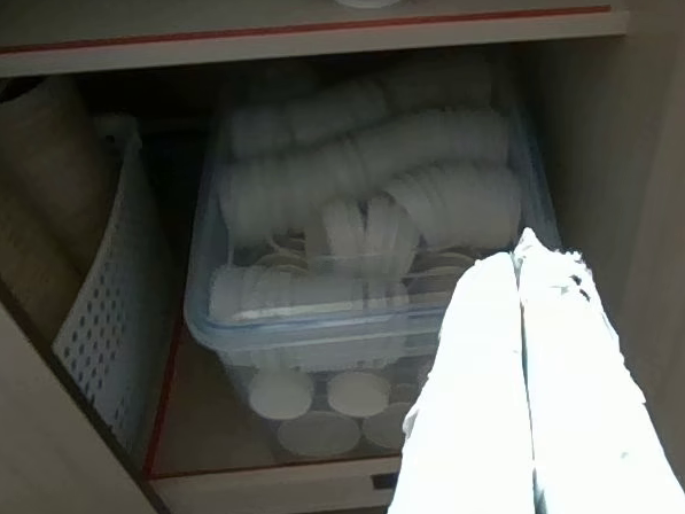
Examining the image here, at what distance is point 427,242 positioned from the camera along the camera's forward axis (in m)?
0.672

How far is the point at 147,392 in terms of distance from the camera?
0.812 meters

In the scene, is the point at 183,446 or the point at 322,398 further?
the point at 183,446

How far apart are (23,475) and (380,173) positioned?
15.77 inches

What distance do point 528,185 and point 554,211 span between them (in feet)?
0.143

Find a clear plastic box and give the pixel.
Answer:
(363,287)

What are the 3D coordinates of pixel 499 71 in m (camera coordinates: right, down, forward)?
(0.171, -0.199, 0.796)

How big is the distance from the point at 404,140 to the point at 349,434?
0.956 feet

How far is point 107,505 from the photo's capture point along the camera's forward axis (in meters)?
0.680

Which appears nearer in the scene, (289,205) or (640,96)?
(640,96)

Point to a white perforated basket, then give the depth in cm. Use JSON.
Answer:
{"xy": [109, 322], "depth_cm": 71.6}

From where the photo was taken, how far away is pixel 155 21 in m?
0.511

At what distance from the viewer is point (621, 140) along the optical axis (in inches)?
19.06

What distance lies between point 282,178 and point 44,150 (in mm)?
208

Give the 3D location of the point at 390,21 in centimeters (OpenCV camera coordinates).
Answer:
(3.2, -14.9, 48.2)

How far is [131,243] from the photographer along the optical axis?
775 millimetres

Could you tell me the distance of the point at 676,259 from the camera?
400 mm

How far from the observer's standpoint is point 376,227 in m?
0.659

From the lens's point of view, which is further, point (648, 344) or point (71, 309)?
point (71, 309)
